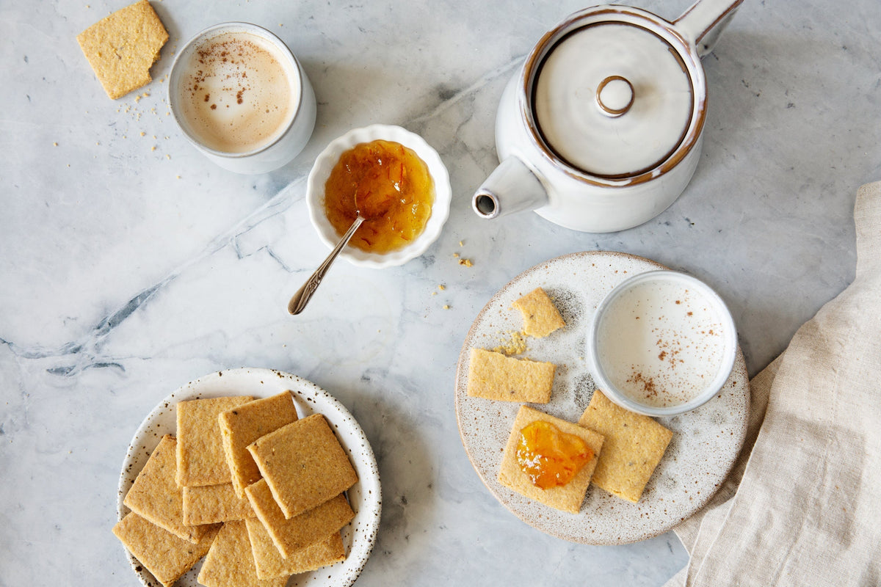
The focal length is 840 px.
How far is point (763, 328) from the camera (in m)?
0.549
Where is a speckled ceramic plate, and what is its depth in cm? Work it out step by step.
Position in the image: (574, 392)
Opposite edges: (498, 294), (688, 516)
Span in the image = sqrt((688 - 498)^2 + (516 - 294)^2) = 292 px
Real span ≈ 18.3 cm
Depth = focal length * real span / span in the image = 840 * 18.3 / 292 = 52.6 cm
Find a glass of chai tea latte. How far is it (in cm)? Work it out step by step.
Position in the image: (242, 97)
Opposite edges: (193, 38), (291, 158)
Span in the image = sqrt((291 - 193)^2 + (158 - 38)^2) = 155 px
Real span ≈ 9.9 cm
Depth = focal length * real span / span in the image = 840 * 9.9 / 155 = 53.7 cm
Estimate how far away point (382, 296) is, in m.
0.559
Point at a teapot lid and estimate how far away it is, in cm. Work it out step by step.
Position in the image: (612, 98)
Opposite edges: (533, 88), (693, 109)
Span in the image = sqrt((693 - 533)^2 + (109 - 88)^2) = 161 px
Real span ≈ 8.5 cm
Depth = focal length * real span / span in the image = 840 * 8.5 / 161 = 44.3 cm
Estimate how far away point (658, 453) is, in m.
0.514
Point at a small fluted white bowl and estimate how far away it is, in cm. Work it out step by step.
Position in the image: (329, 166)
Opposite edges: (309, 173), (448, 214)
Span in the image = sqrt((448 - 309)^2 + (214 - 173)^2) = 145 px
Real span ≈ 9.0 cm
Depth = focal length * real span / span in the image = 840 * 9.0 / 145 = 52.1 cm
